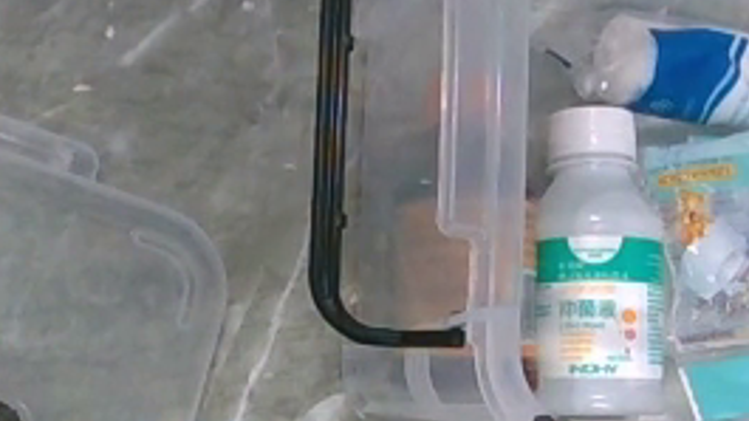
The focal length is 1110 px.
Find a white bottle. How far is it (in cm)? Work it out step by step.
Pixel: (699, 74)
Edges: (697, 123), (712, 28)
Apparent size = sqrt((712 - 697)**2 + (123 - 28)**2) = 96 px
Real size ~ 3.2 cm
Distance from the camera = focal length * real size / apparent size = 1110 * 3.2 / 96 = 37.0 cm
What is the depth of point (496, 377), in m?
0.248
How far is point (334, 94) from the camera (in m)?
0.288
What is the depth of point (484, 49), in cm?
25.4
